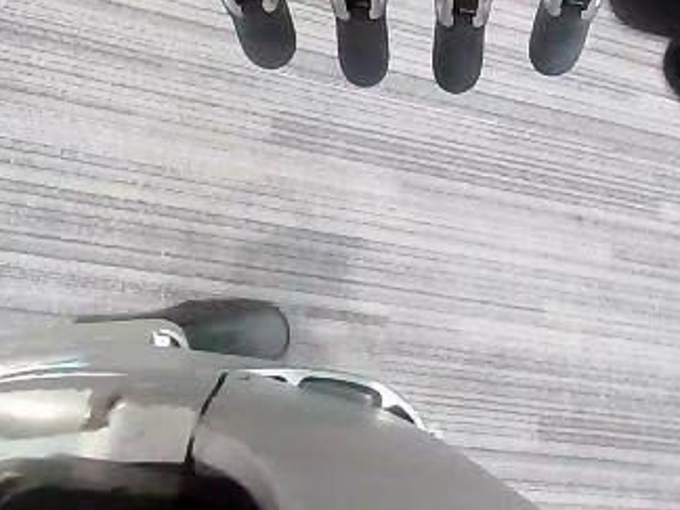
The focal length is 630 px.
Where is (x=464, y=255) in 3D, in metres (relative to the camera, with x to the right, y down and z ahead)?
(0.127, 0.000, 0.634)

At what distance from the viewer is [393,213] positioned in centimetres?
61.7

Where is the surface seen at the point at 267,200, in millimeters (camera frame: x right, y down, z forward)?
(-64, -50, 595)

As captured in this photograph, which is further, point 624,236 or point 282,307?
point 624,236

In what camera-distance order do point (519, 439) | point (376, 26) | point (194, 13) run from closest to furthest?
point (376, 26)
point (194, 13)
point (519, 439)

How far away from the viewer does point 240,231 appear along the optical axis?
59.2 centimetres

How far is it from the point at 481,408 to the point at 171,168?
0.374m

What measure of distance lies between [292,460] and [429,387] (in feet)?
1.675

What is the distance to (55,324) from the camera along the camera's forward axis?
56.8cm

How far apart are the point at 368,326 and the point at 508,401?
0.169 metres

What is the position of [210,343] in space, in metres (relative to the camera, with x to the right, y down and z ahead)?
(-0.106, 0.074, 0.566)

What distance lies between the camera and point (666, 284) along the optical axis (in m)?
0.675

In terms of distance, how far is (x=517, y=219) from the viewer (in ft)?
2.111

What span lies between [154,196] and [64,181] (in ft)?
0.229

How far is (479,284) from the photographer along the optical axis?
0.637m

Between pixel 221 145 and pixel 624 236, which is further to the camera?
pixel 624 236

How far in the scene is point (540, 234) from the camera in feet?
2.126

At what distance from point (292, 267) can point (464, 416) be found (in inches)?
8.96

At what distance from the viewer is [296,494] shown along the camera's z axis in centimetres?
12.4

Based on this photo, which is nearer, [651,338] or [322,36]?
[322,36]

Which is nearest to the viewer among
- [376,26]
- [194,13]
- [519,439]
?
[376,26]

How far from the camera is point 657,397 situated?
67.4cm

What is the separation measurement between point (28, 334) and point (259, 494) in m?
0.493
